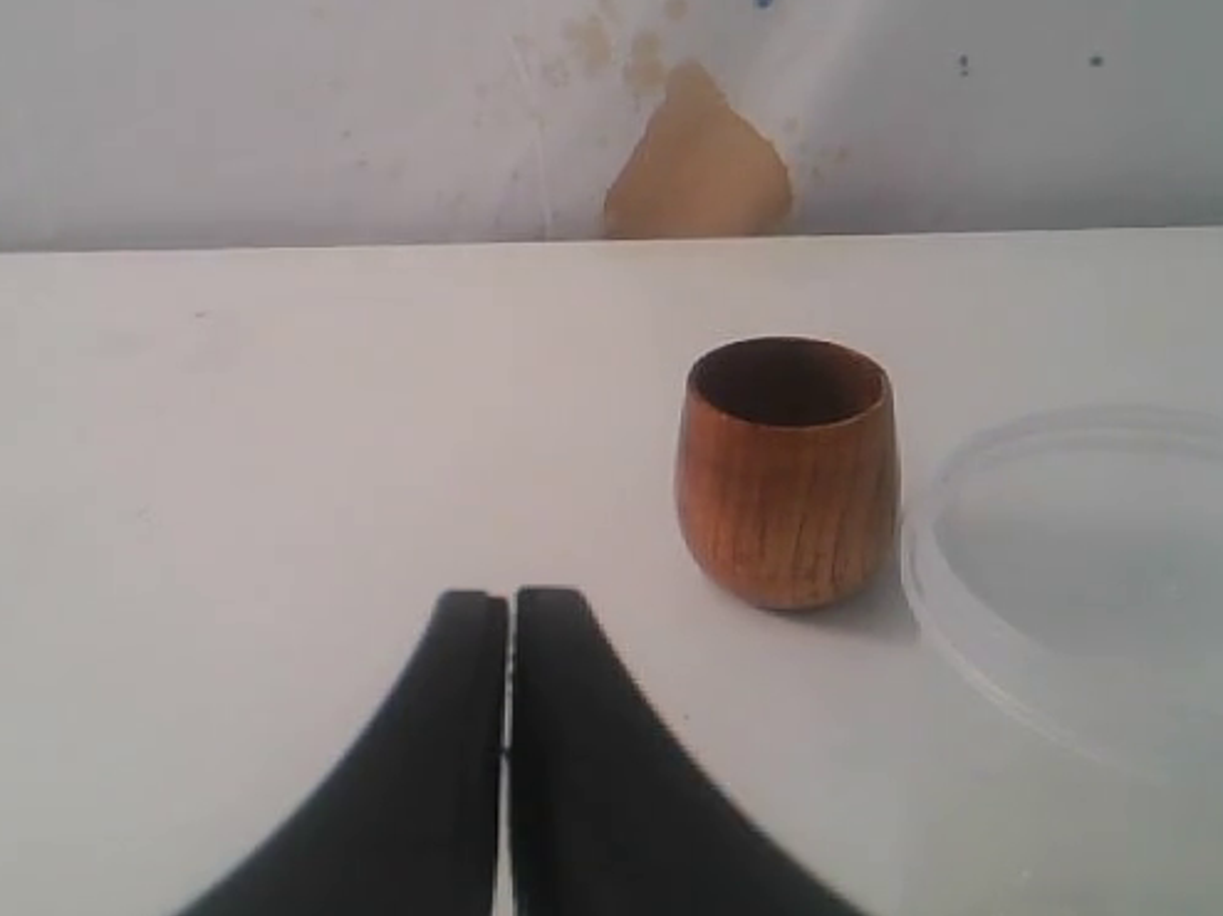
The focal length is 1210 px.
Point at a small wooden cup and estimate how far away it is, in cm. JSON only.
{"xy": [786, 471], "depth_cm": 38.7}
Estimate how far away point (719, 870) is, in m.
0.070
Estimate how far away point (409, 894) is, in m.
0.067
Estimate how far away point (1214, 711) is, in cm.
36.9
